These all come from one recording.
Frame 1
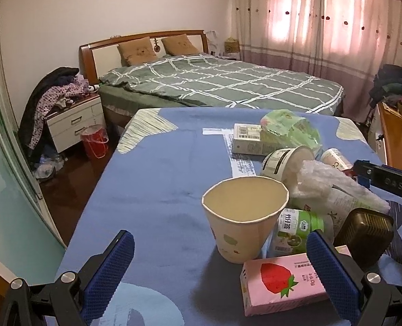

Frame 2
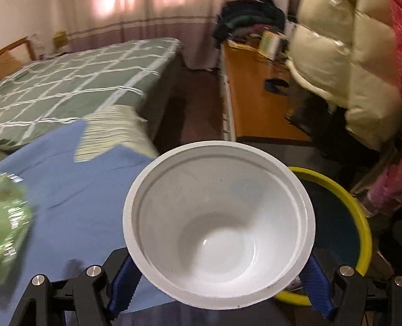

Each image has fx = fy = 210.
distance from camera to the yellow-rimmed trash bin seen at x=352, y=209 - 0.29 m
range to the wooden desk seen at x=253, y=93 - 0.87 m
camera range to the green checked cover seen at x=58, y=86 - 1.08 m
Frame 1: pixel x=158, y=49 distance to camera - 2.40 m
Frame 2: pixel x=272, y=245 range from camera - 0.10 m
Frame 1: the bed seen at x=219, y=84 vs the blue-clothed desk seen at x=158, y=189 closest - the blue-clothed desk
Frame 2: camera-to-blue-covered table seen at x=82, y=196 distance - 0.24 m
